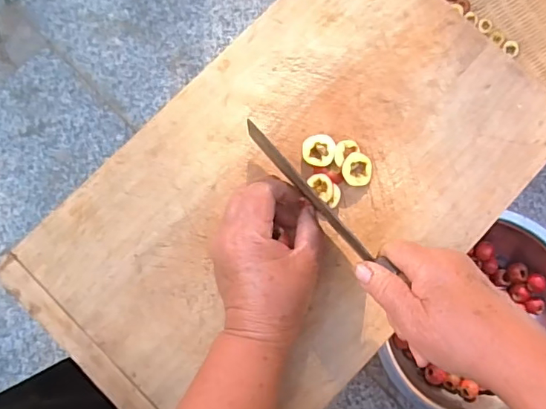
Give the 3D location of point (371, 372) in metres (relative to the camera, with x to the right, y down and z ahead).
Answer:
(0.139, 0.238, 0.709)

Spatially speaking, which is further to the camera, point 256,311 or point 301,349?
point 301,349

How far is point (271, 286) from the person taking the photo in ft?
1.210

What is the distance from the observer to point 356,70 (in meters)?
0.455

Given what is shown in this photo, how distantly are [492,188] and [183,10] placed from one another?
1.884 ft

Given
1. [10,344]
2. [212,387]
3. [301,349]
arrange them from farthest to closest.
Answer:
1. [10,344]
2. [301,349]
3. [212,387]

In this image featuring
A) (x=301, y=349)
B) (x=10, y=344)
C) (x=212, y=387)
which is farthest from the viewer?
(x=10, y=344)

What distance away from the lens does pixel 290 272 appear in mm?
376

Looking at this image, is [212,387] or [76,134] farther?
[76,134]

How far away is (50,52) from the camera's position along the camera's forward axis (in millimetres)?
813

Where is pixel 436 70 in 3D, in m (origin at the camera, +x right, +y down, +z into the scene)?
(0.150, -0.122, 0.450)

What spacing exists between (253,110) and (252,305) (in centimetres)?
17.8

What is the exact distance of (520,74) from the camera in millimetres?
443

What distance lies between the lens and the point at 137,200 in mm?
454

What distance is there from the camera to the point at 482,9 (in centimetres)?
75.1

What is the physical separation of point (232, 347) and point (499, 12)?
0.674 m

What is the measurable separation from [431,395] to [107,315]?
16.59 inches

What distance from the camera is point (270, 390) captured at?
0.354 m

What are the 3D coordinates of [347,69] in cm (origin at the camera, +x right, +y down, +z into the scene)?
(6.8, -12.4, 45.5)

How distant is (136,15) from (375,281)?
2.110 feet

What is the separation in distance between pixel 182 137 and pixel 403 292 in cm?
24.2

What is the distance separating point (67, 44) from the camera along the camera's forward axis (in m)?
0.812

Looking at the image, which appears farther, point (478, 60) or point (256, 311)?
point (478, 60)
